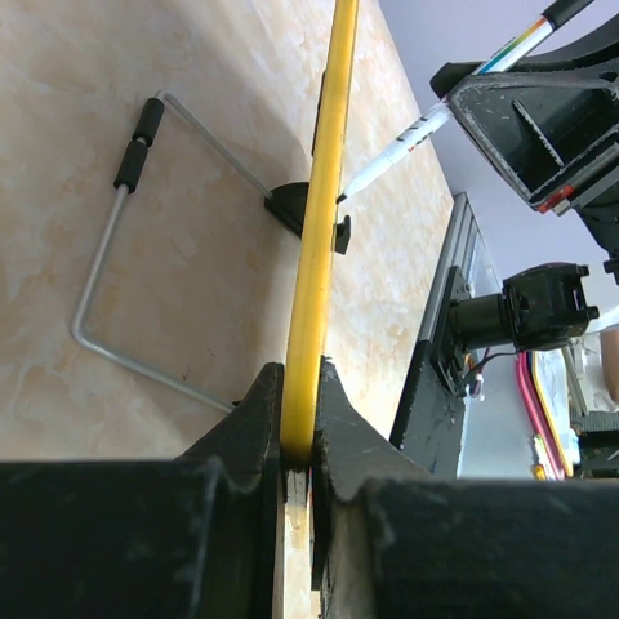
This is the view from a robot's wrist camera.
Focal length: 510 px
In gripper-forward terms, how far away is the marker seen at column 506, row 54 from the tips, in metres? 0.163 m along the approach axis.
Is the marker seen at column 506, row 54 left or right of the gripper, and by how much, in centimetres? Best guess: 9.8 cm to the right.
